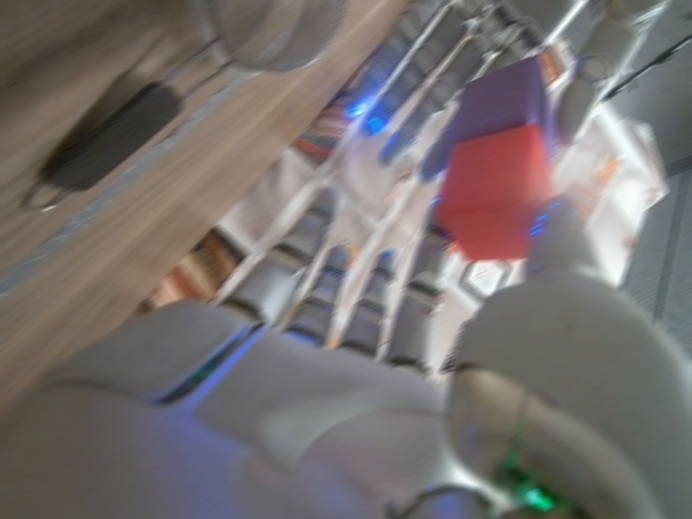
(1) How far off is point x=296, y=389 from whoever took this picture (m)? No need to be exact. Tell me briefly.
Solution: 0.06 meters from the camera.
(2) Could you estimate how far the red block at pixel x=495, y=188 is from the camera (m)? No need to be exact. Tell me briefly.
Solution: About 0.12 meters.
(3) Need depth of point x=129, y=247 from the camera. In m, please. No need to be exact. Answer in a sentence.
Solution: Point x=129, y=247 sits about 0.37 meters away.
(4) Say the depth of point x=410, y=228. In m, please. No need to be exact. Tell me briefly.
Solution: Depth: 0.63 meters.
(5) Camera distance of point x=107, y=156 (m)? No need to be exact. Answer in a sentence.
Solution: That's 0.24 meters.
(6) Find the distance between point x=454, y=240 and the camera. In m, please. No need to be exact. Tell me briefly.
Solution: Close to 0.14 meters.
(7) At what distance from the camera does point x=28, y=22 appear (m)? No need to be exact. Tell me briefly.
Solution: Approximately 0.17 meters.
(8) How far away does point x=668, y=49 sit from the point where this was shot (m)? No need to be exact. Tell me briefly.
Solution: Around 1.26 meters.
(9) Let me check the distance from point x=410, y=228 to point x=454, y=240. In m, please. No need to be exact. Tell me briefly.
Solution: About 0.50 meters apart.
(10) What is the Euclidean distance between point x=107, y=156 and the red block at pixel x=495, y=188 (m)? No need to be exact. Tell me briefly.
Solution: Straight line: 0.24 meters.
